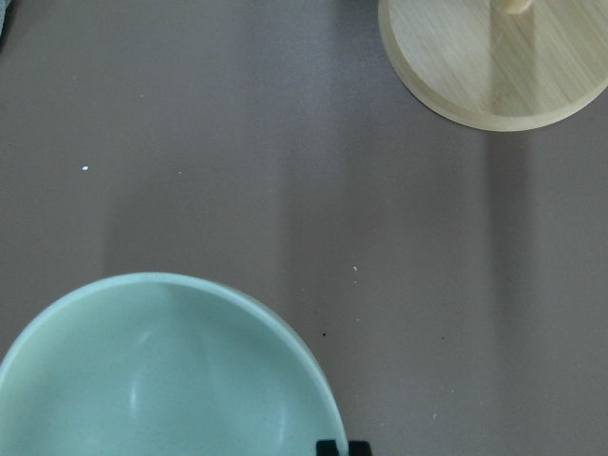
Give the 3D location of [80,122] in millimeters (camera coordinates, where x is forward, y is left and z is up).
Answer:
(281, 144, 67)

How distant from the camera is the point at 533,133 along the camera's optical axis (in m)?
0.263

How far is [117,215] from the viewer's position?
0.276 meters

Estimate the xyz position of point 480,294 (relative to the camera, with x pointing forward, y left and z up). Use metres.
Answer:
(0.259, -0.104, -0.041)

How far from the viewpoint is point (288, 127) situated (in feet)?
0.893

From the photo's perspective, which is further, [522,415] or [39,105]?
[39,105]

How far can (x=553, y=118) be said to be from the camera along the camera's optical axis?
26.0 cm

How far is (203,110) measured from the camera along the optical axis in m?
0.276

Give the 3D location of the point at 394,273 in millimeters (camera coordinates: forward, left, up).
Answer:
(263, -54, -28)

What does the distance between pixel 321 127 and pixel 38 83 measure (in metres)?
0.187

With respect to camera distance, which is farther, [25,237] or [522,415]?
[25,237]

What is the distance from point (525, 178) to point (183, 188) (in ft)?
0.683

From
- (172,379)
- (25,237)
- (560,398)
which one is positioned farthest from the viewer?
(25,237)

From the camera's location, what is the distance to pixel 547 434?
252 mm

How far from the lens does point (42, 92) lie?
28.4cm

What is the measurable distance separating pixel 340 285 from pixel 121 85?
188 mm

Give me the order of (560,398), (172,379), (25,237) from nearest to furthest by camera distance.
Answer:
(172,379)
(560,398)
(25,237)

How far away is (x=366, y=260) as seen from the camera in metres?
0.264

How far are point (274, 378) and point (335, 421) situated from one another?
1.31 inches

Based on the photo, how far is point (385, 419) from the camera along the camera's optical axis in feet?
0.844

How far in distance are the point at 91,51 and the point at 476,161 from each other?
0.831 feet

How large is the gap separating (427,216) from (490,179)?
0.044m
